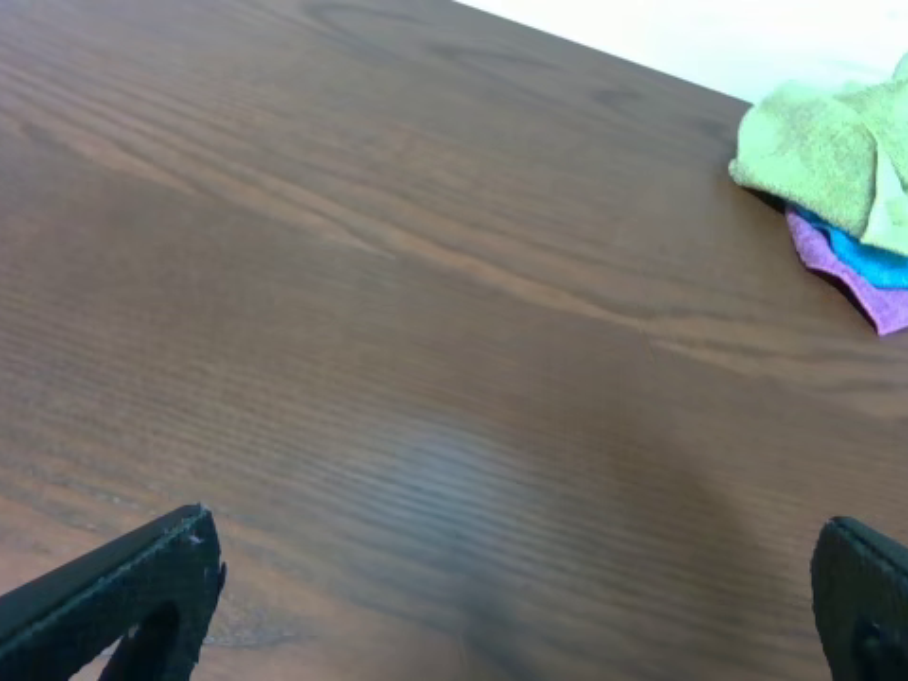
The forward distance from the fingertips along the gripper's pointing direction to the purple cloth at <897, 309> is 28.8 cm.
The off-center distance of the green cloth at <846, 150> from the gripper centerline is 21.6 cm to the right.
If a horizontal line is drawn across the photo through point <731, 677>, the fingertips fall above it.
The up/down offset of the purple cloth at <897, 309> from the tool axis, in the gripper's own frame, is 7.2 cm down.
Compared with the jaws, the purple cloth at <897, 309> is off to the right.
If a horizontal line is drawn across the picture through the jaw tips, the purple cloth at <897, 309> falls above it.
